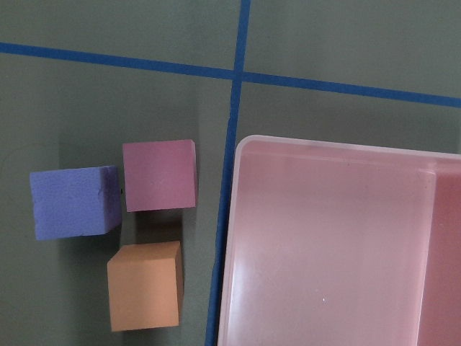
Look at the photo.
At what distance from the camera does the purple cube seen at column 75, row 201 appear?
About 28.5 cm.
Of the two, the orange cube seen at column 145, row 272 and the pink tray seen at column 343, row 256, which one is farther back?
The pink tray.
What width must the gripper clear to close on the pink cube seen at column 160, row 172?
About 6.1 cm.
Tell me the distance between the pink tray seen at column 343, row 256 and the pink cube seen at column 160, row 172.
About 21.5 cm.
